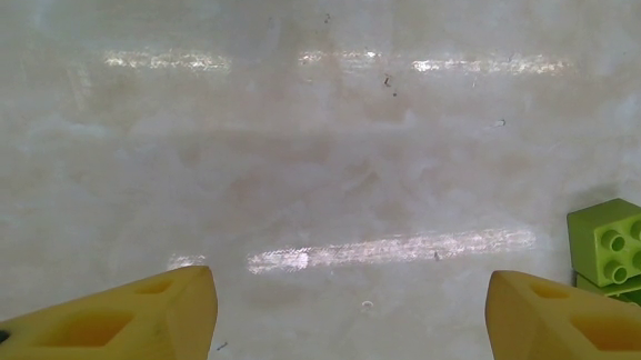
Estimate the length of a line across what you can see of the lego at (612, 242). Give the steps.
Actual size ≈ 3.9 cm
Opposite edges: (606, 203), (620, 284)
Size in pixels = sqrt((620 - 606)^2 + (284 - 203)^2) = 82 px
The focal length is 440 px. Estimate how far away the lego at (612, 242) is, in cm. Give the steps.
Distance = focal length * actual size / size in pixels = 440 * 3.9 / 82 = 20.9 cm
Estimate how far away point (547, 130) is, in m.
0.209
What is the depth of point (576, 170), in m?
0.216
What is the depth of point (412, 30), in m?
0.188
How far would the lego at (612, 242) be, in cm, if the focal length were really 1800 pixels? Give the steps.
Distance = focal length * actual size / size in pixels = 1800 * 3.9 / 82 = 85.6 cm
